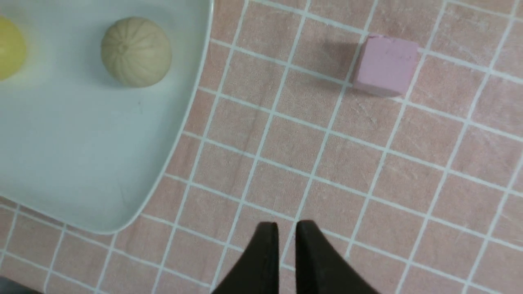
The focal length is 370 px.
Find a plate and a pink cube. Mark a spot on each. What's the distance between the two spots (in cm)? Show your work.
Plate: at (91, 130), depth ~ 31.9 cm
Pink cube: at (387, 61), depth ~ 25.7 cm
Gap across the image ~ 23.8 cm
Depth gap = 31.9 - 25.7 = 6.2 cm
Distance = sqrt(gap across the image**2 + depth gap**2) = sqrt(23.8**2 + 6.2**2) = 24.6 cm
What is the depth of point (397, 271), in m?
0.305
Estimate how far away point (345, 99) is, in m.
0.299
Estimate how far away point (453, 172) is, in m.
0.293
